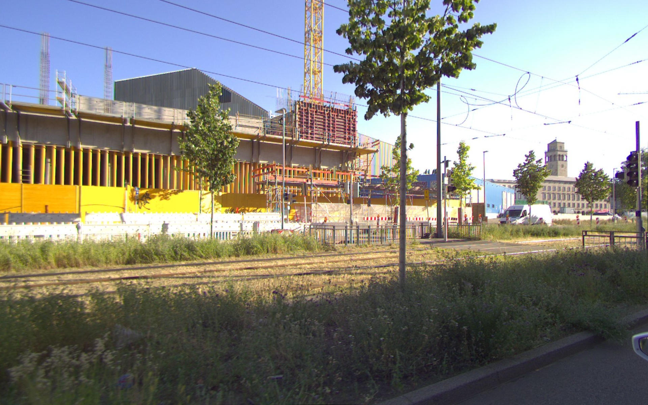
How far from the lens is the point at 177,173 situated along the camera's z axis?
26.5 meters

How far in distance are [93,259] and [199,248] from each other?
295 cm

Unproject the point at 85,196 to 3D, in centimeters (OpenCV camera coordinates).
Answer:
(-1230, -39, 1697)

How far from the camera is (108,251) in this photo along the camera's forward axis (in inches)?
384

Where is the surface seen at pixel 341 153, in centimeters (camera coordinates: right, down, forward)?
(155, -497, 3351)

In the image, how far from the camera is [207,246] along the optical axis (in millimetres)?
11238

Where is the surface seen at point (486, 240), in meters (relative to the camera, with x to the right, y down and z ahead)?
(8.26, 1.77, 17.16)

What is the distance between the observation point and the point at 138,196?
2083 centimetres

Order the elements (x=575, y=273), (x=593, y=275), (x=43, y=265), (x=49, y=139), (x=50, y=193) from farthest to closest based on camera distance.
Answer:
(x=49, y=139) → (x=50, y=193) → (x=43, y=265) → (x=575, y=273) → (x=593, y=275)

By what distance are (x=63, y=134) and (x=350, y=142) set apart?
22.1 metres

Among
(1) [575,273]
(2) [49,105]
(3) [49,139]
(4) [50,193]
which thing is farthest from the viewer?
(3) [49,139]

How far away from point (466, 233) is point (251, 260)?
14.1 metres

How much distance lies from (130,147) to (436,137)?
21.4 meters

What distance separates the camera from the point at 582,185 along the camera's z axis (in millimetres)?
31099

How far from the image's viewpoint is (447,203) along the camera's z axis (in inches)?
1492

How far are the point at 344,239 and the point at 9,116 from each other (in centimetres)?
2270

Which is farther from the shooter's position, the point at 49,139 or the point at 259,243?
the point at 49,139

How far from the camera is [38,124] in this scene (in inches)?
849

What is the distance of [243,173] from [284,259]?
20.1 m

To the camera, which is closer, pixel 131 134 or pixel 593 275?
pixel 593 275

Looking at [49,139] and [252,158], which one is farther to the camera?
[252,158]

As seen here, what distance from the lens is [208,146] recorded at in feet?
42.6

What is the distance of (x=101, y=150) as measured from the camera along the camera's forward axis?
78.7 feet
